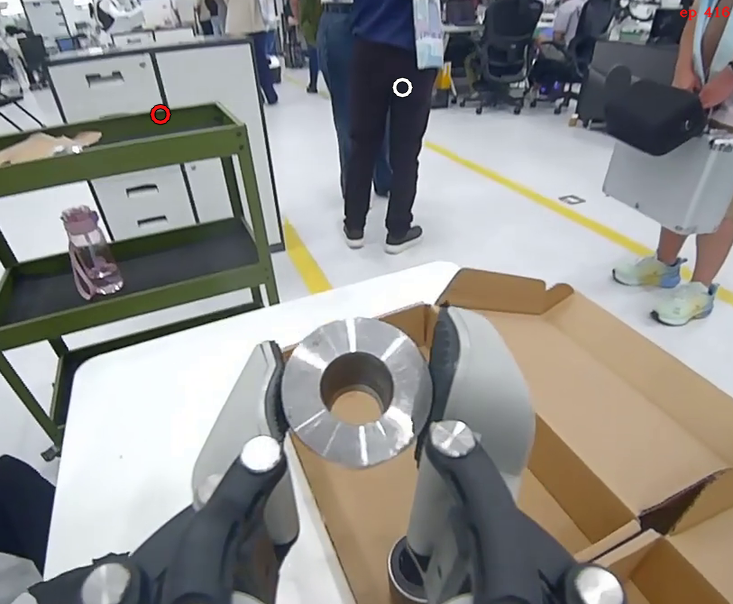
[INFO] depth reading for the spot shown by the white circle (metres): 1.7
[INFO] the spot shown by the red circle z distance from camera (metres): 1.1
